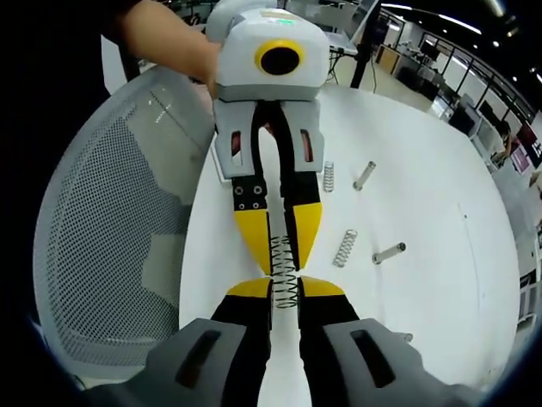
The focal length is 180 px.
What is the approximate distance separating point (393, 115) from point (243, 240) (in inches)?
21.66

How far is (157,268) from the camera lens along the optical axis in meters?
0.196

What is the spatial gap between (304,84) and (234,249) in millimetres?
188

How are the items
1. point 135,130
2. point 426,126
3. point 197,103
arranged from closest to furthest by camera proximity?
point 135,130 < point 197,103 < point 426,126

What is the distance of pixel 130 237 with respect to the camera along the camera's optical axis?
16.7 cm

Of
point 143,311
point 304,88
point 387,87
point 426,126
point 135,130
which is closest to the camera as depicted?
point 304,88

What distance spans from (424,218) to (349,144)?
205 mm

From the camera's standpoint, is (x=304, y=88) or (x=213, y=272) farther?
(x=213, y=272)

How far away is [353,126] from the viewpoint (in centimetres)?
35.7

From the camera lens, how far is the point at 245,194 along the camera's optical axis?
118 millimetres

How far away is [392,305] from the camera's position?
0.177 meters

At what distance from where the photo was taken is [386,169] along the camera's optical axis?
298 millimetres

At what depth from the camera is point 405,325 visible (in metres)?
0.158

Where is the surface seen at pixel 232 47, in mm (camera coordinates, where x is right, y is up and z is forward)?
(-23, 86, 72)

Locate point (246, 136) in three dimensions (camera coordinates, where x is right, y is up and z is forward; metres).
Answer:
(-0.017, 0.046, 0.120)

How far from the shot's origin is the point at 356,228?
0.234m

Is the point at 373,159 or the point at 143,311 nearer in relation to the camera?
the point at 143,311

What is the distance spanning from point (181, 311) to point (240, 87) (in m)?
0.232

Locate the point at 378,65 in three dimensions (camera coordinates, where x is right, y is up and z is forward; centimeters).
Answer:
(304.5, 394.6, 340.9)

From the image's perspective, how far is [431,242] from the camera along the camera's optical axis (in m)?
0.222

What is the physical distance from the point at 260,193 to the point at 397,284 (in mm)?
229

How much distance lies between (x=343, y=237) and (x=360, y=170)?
0.434 ft

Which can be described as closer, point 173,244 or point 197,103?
point 173,244
